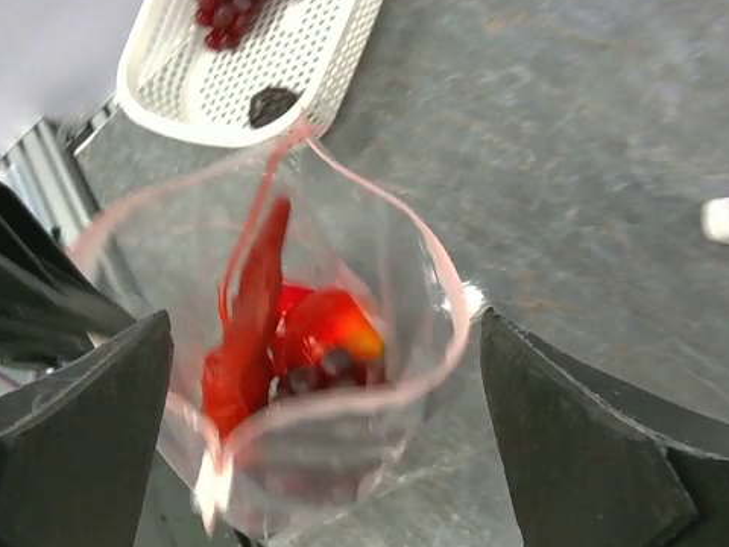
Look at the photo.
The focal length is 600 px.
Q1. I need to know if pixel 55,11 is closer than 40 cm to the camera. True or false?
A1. False.

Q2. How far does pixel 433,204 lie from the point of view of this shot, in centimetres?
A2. 52.0 cm.

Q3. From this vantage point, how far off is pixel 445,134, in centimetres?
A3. 53.0 cm.

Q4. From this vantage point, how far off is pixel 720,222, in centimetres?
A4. 41.6 cm.

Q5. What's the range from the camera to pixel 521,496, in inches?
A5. 4.8 in.

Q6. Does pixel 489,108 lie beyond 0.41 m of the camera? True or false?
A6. True.

